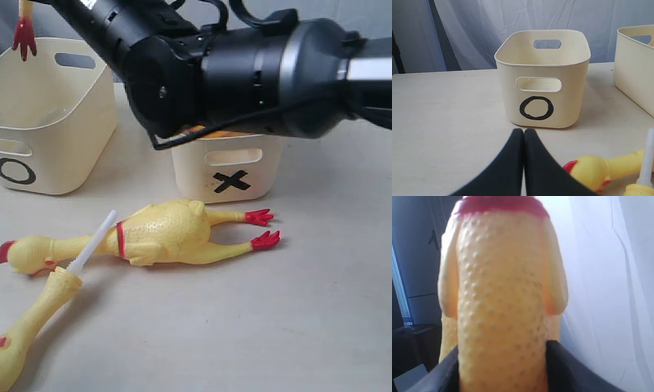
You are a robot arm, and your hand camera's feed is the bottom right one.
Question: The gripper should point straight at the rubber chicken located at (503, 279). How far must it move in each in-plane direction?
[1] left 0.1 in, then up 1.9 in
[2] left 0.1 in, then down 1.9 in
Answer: [1] left 0.1 in, then up 1.9 in

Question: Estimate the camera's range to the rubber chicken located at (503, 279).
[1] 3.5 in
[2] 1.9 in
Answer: [1] 3.5 in

